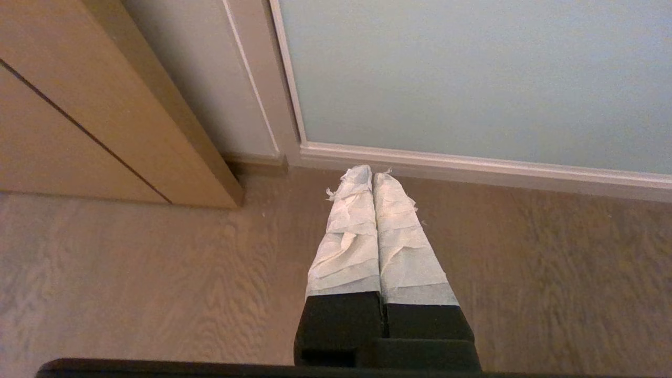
depth of the wood floor near (x=132, y=273)
In meters, please. Digits only.
0.733
how far away is pixel (x=648, y=280) from the camera in this shot
In meters, please. Digits only.
0.659
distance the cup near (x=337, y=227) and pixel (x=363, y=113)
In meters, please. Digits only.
not in view
